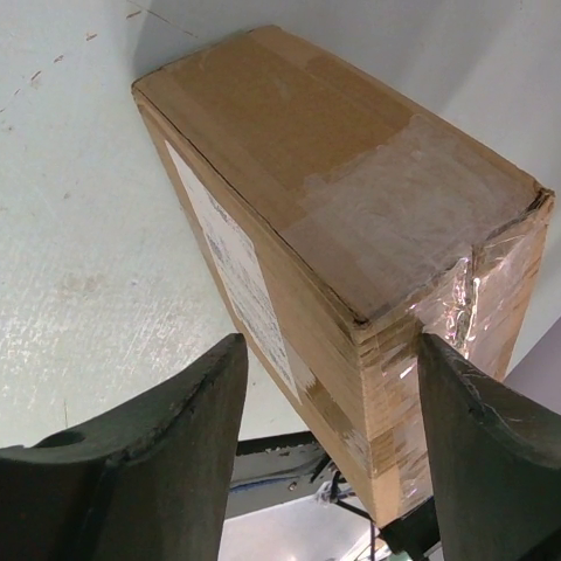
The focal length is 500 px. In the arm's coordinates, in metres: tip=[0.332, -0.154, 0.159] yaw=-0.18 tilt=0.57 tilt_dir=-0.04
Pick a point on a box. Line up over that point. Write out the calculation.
Box: pixel (367, 222)
Spot straight below the gripper: (330, 341)
Error right in the picture ≈ 0.022 m
Error up in the picture ≈ 0.026 m
Picture right, in the arm's axes = (cos(yaw), sin(yaw)) = (cos(-0.18), sin(-0.18)) = (0.984, -0.179)
Picture up, in the arm's axes = (-sin(yaw), cos(yaw)) = (0.179, 0.984)
Move = error right × picture right + error up × picture up = 0.022 × (0.984, -0.179) + 0.026 × (0.179, 0.984) = (0.026, 0.022) m
Target = tip + move = (0.332, -0.154) + (0.026, 0.022) = (0.358, -0.132) m
Length of the move = √(0.026² + 0.022²) = 0.034 m
Already lined up (within 0.02 m)? 0.034 ≥ 0.02, so no
